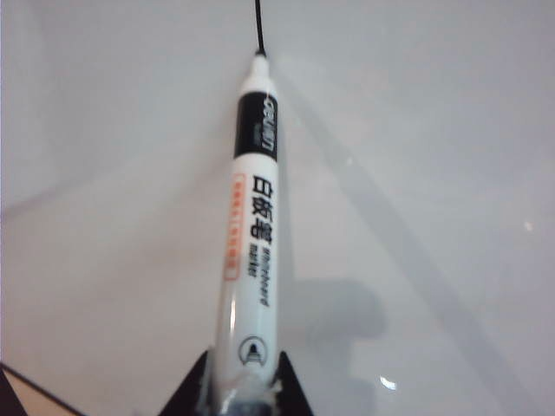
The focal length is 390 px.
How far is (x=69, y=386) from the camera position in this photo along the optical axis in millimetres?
466

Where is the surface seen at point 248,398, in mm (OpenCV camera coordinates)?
(-7, 42, 86)

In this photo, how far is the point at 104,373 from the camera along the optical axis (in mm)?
399

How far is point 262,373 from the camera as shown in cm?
9.0

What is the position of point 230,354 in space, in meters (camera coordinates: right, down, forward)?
(-0.012, 0.034, 0.091)

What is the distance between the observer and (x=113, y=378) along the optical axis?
1.294 feet

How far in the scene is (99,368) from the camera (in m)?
0.398

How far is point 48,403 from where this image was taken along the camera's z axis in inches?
20.69

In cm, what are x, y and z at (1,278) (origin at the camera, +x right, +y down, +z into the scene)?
(-28.6, 7.3, 40.2)

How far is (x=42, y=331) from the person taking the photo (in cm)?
42.2

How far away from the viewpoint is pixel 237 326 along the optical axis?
3.75 inches

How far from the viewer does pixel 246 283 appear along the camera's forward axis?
10.2 centimetres

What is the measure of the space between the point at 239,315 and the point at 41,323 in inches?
16.14

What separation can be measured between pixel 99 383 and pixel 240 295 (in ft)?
1.316
